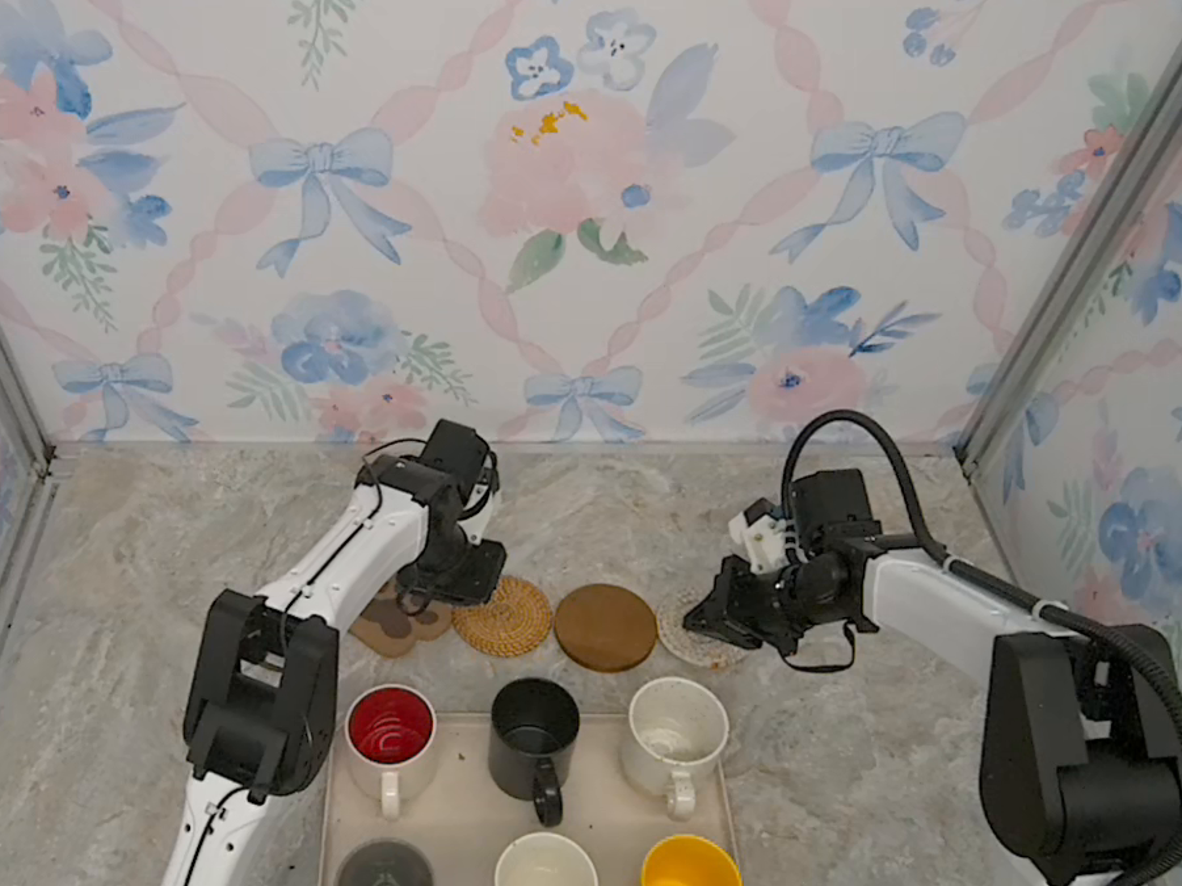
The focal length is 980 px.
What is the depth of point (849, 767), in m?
0.965
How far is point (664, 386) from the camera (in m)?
1.203
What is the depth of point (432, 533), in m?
0.830
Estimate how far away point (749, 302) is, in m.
1.109
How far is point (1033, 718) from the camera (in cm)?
54.5
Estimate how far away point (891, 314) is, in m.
1.119
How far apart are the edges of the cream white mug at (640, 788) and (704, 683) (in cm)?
11.6
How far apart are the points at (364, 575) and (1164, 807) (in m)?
0.511
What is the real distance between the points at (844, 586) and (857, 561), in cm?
2.5
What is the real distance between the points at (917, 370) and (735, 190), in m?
0.355
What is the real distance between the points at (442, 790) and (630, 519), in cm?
41.2
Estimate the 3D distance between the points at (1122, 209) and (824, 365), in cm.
32.0
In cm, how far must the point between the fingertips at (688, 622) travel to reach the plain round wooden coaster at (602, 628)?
9.8
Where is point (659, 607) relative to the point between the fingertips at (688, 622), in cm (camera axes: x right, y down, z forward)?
-1.3, -1.2, 7.8
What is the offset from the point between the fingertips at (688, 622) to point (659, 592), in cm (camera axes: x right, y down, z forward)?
-0.9, -2.7, 9.5
